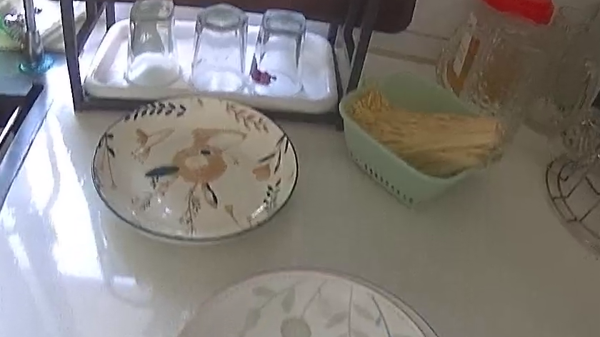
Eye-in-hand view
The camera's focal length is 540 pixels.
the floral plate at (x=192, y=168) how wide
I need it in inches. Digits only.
7.3
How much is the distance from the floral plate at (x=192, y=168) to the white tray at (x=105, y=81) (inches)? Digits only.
6.7
